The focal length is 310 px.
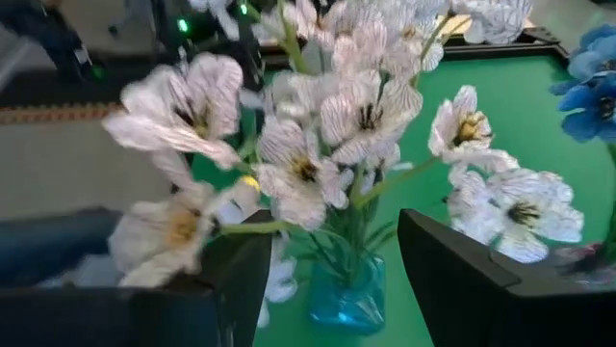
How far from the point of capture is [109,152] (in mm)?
1574

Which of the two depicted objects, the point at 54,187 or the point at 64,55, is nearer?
the point at 64,55

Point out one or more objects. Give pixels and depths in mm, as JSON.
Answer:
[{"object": "white blossoms", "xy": [308, 145], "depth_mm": 156}]

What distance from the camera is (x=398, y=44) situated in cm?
15.5

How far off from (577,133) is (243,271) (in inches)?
7.32

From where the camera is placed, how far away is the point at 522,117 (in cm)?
54.3

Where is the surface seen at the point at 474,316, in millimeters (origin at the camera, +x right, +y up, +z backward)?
(38, -32, -70)

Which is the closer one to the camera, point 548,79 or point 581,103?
point 581,103

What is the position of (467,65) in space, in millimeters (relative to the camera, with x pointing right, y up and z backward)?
(330, 218, -639)

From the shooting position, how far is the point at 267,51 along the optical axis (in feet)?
2.201

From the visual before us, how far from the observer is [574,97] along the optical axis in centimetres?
16.4

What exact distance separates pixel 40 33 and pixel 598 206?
35.09 inches

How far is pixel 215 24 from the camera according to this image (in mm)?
399

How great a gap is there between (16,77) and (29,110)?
0.408 metres

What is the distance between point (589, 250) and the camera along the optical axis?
26.2cm

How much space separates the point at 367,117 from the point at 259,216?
0.260 ft

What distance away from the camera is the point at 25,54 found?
2169 mm

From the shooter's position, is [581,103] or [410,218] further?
[581,103]
